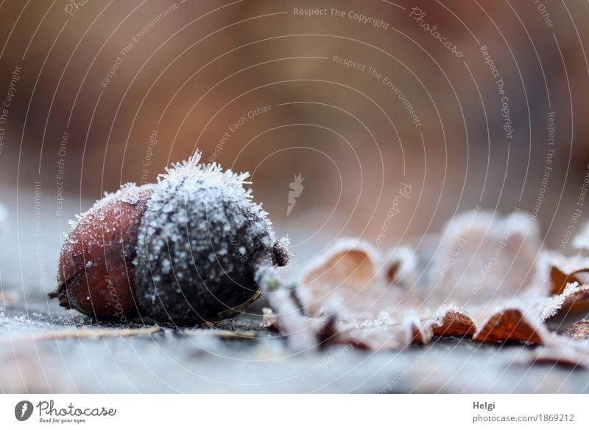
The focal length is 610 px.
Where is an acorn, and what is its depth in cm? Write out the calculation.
Location: (171, 249)
Edges: (58, 276), (270, 227)
Size in pixels = √((270 - 58)² + (276 - 227)²) = 218 px
Actual size ≈ 2.2 cm
Distance from the camera = focal length · actual size / size in pixels = 610 · 2.2 / 218 = 6.2 cm
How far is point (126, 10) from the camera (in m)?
0.084
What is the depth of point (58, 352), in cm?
5.7
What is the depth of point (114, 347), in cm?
5.8
